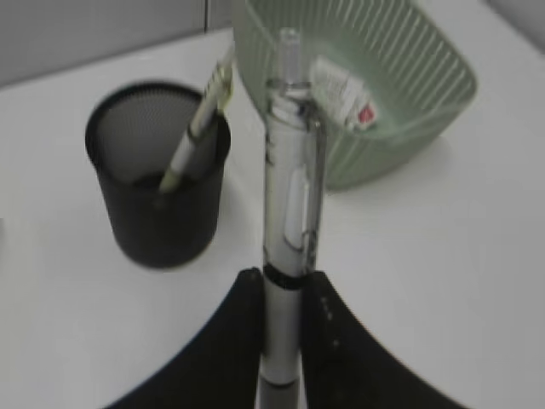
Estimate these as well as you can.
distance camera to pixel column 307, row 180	3.8 inches.
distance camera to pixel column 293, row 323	4.3 inches.
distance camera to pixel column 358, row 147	11.9 inches.
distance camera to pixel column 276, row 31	17.5 inches.
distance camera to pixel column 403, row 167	15.8 inches.
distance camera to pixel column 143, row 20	15.8 inches.
